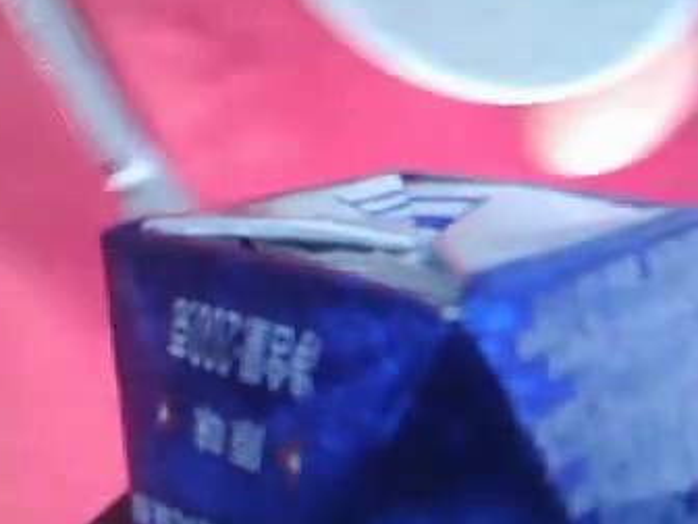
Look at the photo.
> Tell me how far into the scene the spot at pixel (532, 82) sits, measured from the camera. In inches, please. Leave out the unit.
8.9
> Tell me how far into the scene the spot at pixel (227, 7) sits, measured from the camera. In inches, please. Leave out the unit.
9.7
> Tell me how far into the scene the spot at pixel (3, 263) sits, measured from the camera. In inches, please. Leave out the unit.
9.2
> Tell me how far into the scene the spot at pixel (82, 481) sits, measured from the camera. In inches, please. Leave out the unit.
9.5
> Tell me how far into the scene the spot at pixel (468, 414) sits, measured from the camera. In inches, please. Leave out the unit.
2.7
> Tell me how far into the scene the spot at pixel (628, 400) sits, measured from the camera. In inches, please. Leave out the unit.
3.1
